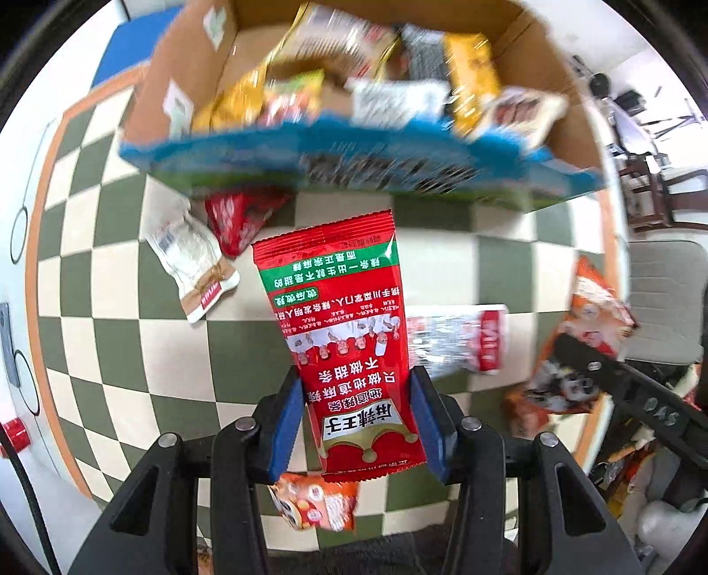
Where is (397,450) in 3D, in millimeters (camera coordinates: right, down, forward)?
(20, 73, 117)

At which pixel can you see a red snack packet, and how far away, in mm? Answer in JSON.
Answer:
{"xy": [349, 318], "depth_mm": 109}

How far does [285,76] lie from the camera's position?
0.624 ft

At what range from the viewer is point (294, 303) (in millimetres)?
106

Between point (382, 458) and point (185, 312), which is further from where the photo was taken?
point (185, 312)

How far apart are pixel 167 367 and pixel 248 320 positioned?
0.326ft

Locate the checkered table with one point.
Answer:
(110,354)

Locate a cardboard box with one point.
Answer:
[190, 79]

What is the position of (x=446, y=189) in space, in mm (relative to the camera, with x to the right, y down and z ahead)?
(73, -90, 199)

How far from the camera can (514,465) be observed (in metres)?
0.06

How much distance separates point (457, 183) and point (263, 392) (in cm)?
23.3

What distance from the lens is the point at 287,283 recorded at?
105mm

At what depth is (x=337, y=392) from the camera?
4.45 inches

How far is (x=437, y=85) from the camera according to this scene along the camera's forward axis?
0.545ft

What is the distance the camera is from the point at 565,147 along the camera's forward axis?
15.7 centimetres

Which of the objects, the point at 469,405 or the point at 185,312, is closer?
the point at 185,312

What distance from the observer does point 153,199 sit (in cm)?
19.3

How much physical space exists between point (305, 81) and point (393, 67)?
0.10 meters

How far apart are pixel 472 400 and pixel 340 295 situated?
205 mm
